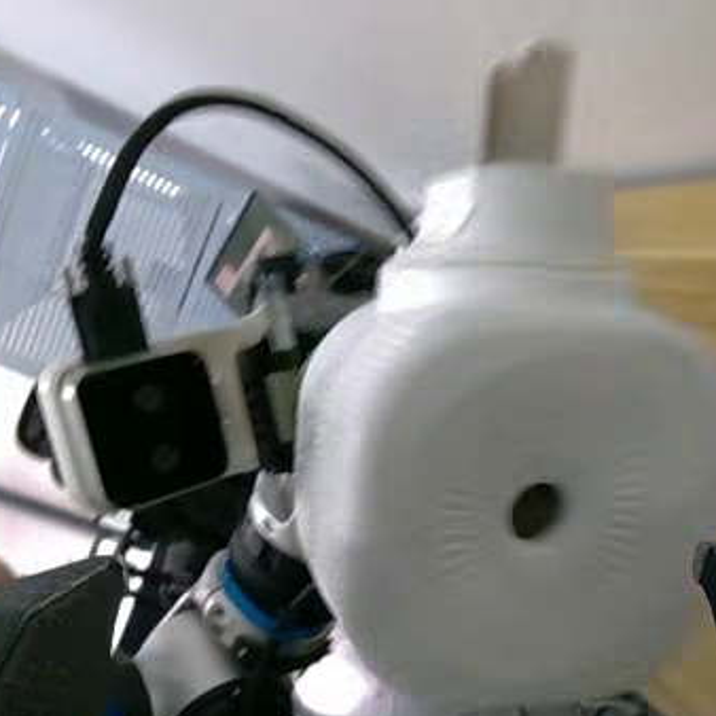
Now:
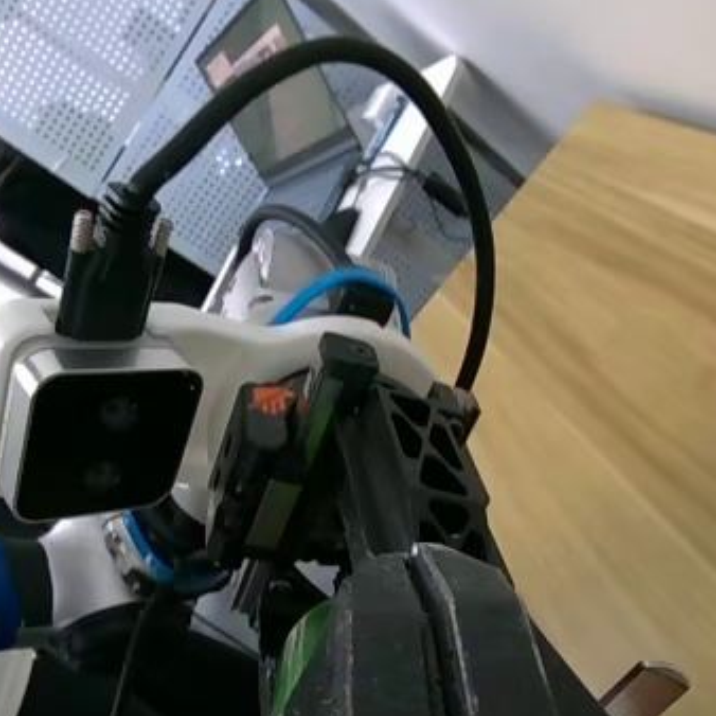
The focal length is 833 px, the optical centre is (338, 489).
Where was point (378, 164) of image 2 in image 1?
hidden
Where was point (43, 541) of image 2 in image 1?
[135, 660]
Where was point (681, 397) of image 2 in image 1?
hidden
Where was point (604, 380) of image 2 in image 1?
hidden
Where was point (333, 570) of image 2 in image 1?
hidden
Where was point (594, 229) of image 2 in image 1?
hidden
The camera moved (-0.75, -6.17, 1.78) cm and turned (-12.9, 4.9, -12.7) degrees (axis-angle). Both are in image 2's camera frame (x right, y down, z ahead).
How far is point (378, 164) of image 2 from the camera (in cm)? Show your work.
Match in image 1: hidden, so can't triangulate
Depth by eye ≈ 108.8 cm
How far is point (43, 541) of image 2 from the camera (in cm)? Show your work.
Match in image 1: (135, 660)
Lens distortion: small
Without the rotation = (135, 660) rotated by (12.9, -4.9, 12.7) degrees = (49, 416)
Shift in y = 416 − 541 = -125 px
Pixels from centre = 416 − 489 = -73 px
Depth = (focal length × move down − pixels from centre × move ahead) ÷ shift = (833 × (-6.17) − (-73) × 1.78) ÷ (-125) = (-5139.61 − (-129.94)) ÷ (-125) = -5009.67 ÷ (-125) = 40.1 cm
